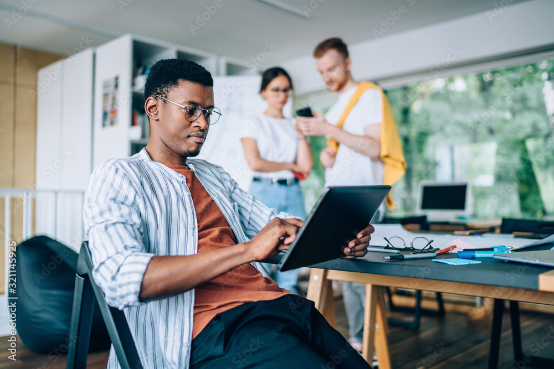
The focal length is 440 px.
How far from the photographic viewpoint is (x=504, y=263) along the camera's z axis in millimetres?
1001

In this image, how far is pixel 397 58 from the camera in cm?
458

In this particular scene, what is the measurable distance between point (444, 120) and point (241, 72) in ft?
7.69

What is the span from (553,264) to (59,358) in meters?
2.34

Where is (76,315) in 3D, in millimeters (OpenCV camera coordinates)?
(-471, 307, 1026)

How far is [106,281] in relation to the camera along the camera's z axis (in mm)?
873

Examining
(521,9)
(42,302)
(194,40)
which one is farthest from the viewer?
(194,40)

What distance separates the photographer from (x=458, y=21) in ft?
13.7

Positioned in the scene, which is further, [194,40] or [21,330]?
[194,40]

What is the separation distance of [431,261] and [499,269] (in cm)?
18

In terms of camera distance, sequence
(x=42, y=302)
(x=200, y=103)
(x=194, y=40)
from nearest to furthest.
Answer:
(x=200, y=103)
(x=42, y=302)
(x=194, y=40)

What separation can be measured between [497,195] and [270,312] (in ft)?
14.3

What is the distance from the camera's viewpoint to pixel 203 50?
5.21 metres

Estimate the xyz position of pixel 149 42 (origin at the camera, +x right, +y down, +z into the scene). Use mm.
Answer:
(-1115, -1243, 3811)

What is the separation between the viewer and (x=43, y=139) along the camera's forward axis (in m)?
4.90

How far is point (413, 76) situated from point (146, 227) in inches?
166

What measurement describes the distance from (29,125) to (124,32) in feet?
5.30

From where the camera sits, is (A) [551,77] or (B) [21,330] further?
(A) [551,77]

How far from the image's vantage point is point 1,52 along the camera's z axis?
480cm

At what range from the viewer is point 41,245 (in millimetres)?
2447

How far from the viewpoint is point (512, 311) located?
2189 millimetres

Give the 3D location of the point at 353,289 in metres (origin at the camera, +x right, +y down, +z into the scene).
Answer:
(0.39, 0.54, 2.24)

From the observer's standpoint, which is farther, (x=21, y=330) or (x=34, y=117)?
(x=34, y=117)
